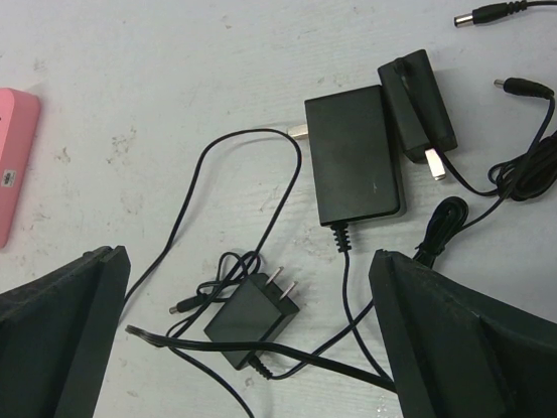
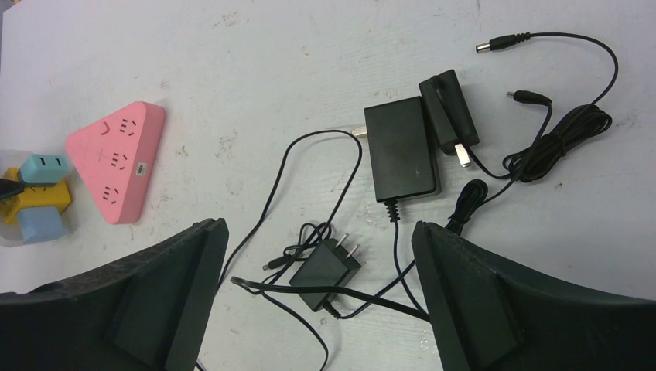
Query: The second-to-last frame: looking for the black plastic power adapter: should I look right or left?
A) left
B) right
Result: B)
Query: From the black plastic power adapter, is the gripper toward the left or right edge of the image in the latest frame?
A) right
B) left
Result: B)
